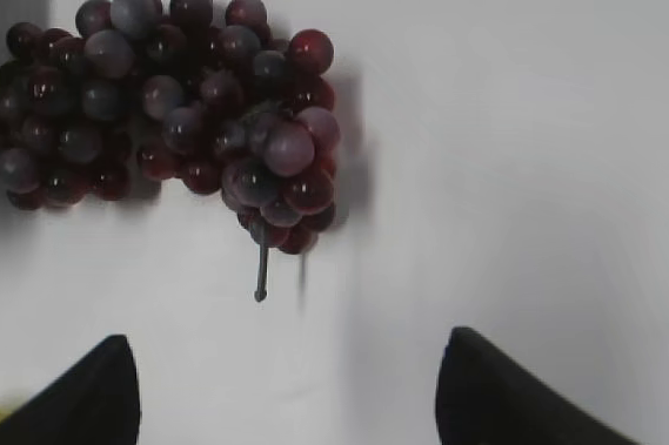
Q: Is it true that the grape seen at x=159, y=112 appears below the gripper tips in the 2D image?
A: No
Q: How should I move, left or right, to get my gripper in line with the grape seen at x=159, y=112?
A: Left
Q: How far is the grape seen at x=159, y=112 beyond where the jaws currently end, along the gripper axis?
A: About 135 millimetres
